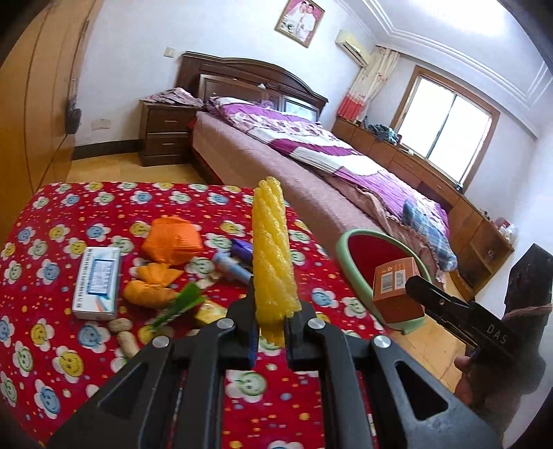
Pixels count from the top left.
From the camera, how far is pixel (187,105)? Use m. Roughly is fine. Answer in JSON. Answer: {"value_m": 1.4}
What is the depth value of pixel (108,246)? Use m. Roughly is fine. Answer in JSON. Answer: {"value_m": 0.2}
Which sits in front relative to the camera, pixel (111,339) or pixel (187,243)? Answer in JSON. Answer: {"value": "pixel (111,339)"}
